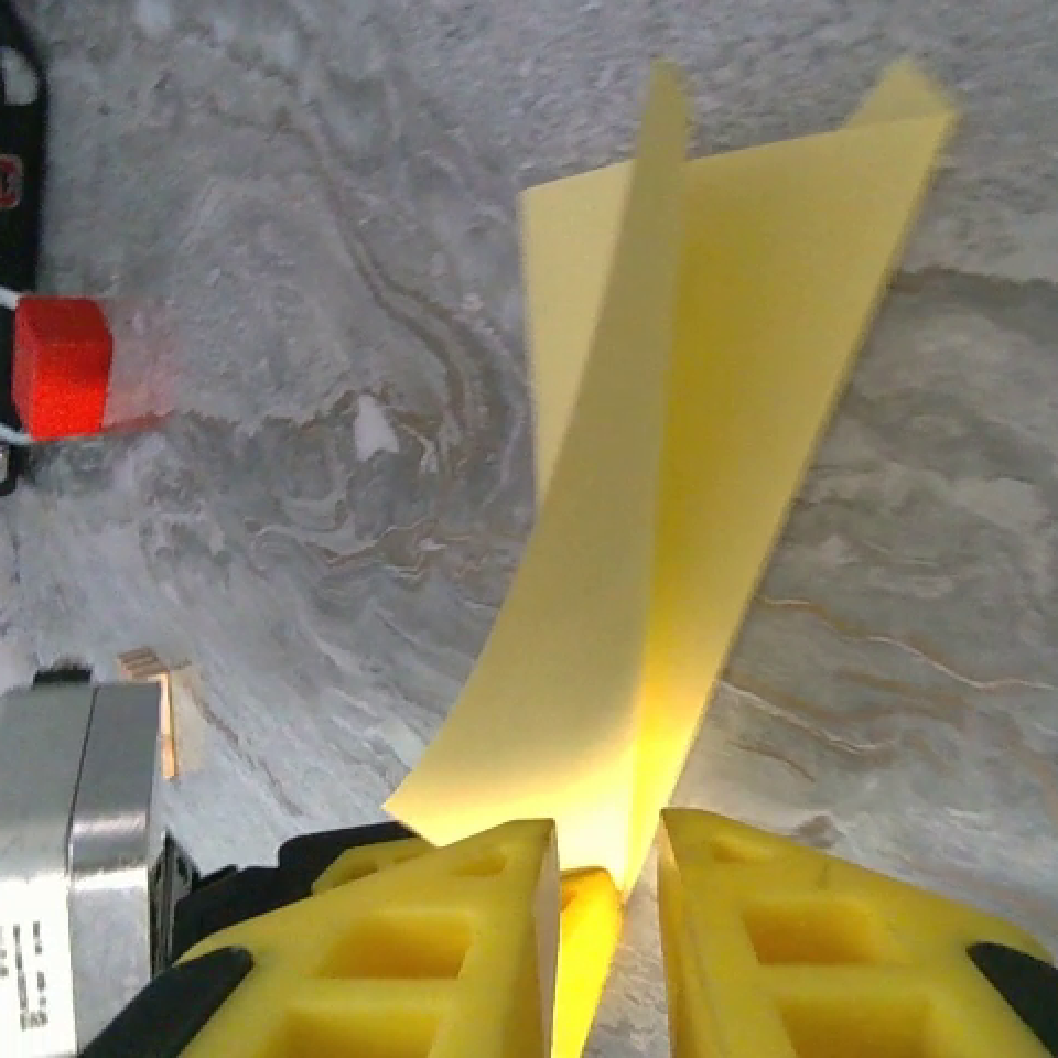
### How far does the camera sit from the red block at (60, 331) in meters? No need to be exact. Just the number.
0.36

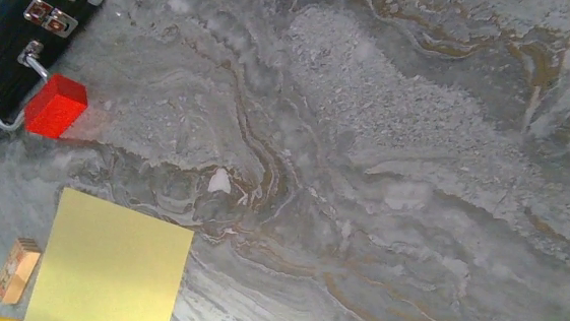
### How far does the camera sit from the red block at (55, 108) in meters? No need to be exact. Just the number.
0.38

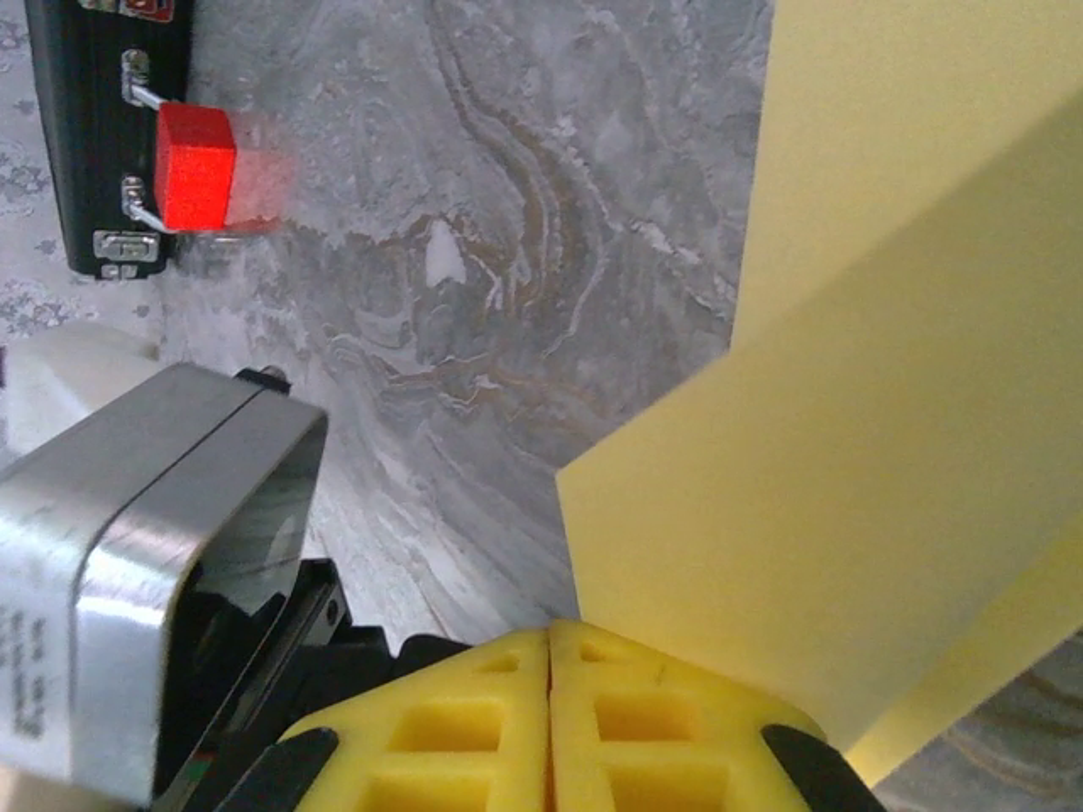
### How far does the camera sit from the red block at (197, 151) in meters? No need to be exact. Just the number.
0.32

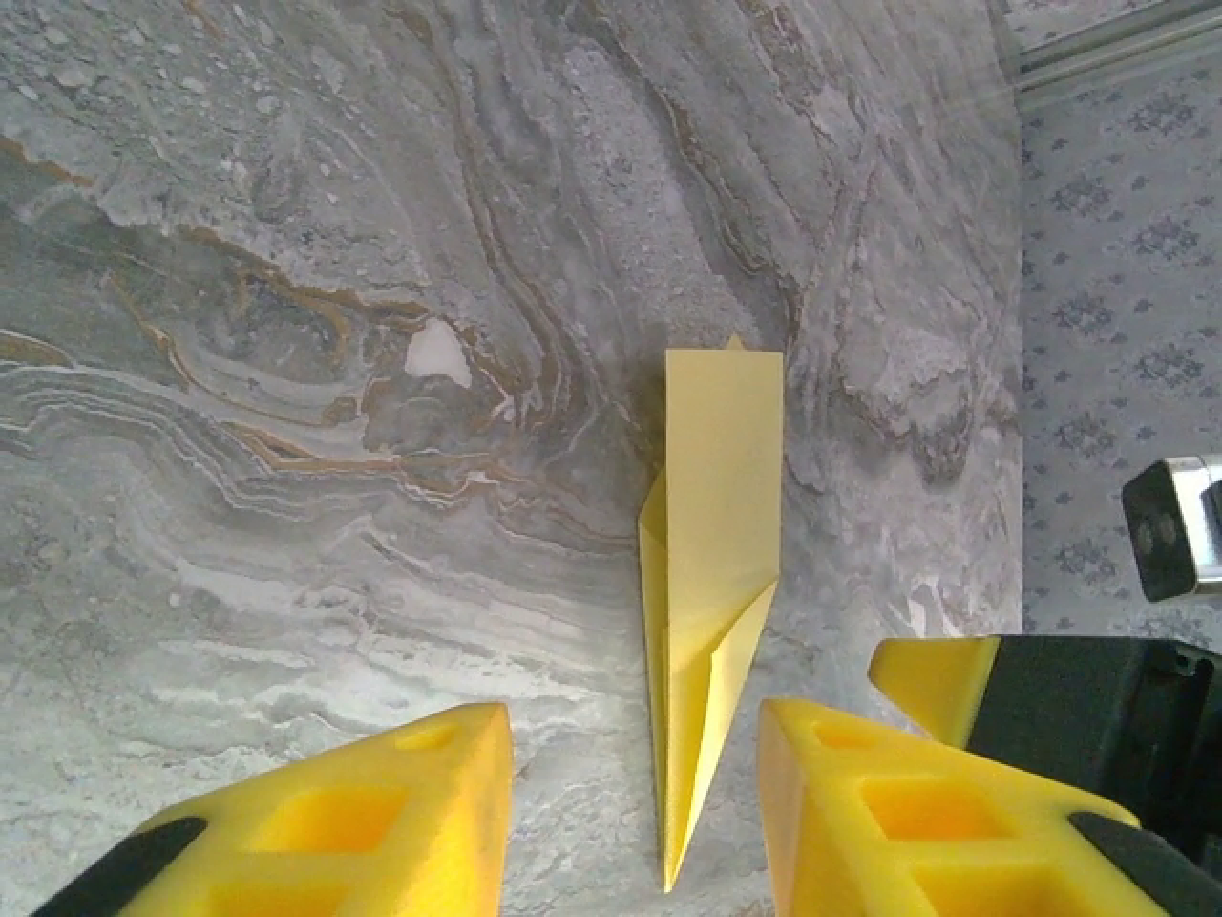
### How far does the camera sit from the pointed yellow paper plane at (711, 516) in meters? No need to be exact. Just the number.
0.28

